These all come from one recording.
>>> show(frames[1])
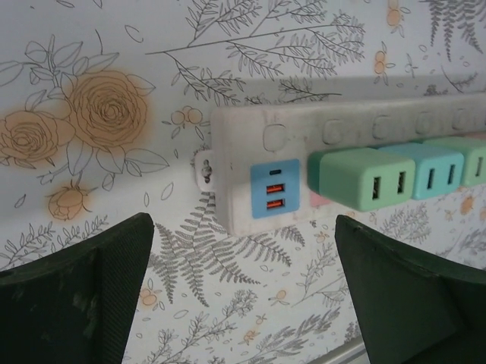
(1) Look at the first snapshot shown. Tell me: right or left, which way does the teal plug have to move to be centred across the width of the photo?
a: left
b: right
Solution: a
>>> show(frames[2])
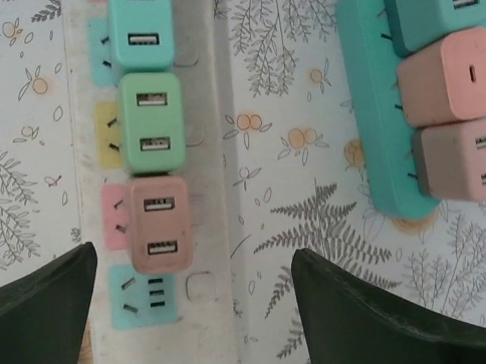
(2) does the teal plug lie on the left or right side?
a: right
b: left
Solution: a
